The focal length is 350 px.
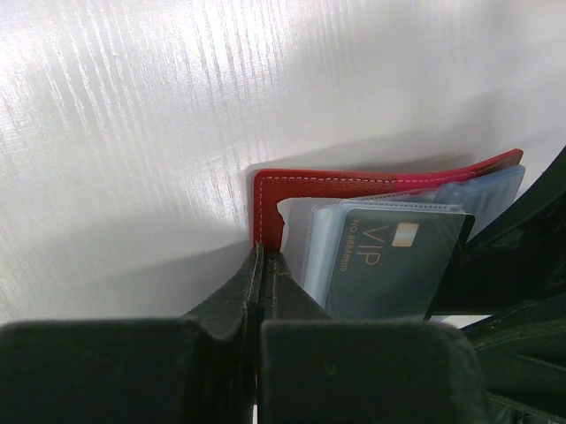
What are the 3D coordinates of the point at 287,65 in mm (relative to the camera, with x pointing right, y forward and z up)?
(1, 137, 60)

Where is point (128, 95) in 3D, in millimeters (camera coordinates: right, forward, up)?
(-52, 114, 40)

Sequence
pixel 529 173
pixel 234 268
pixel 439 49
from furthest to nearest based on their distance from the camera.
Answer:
1. pixel 529 173
2. pixel 439 49
3. pixel 234 268

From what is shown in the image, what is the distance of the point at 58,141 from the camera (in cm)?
10.8

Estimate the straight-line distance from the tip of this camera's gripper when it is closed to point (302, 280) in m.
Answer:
0.017

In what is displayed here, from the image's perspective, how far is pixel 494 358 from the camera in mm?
119

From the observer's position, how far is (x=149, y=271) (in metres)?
0.133

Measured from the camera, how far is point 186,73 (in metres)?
0.121

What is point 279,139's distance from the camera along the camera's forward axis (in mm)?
143

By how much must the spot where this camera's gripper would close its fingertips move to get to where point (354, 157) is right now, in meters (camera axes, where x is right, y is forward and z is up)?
(0.039, 0.014, 0.046)

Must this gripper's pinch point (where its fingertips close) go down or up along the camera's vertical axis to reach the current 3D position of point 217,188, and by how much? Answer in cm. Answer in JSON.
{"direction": "up", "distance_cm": 3.0}

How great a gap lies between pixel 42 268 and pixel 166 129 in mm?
63

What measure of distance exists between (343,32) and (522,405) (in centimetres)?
16.0

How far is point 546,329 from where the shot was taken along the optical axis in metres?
0.106

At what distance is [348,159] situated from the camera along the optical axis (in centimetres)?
16.2

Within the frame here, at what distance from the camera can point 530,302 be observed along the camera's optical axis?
0.374ft

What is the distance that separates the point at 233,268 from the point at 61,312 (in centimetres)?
6.5

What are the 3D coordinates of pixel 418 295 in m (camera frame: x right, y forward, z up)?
(0.060, 0.156, -0.036)

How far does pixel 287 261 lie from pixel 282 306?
6.7 cm

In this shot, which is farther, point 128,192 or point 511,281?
point 511,281

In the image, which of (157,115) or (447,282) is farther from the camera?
(447,282)

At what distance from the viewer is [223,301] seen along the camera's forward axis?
89mm

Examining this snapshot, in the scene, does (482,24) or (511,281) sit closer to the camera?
(511,281)

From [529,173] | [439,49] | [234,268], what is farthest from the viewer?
[529,173]

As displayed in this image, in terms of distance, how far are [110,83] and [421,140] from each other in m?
0.146

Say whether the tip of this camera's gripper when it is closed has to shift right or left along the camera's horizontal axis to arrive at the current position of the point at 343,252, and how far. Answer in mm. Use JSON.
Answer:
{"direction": "right", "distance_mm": 30}

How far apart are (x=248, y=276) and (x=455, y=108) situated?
0.496 ft
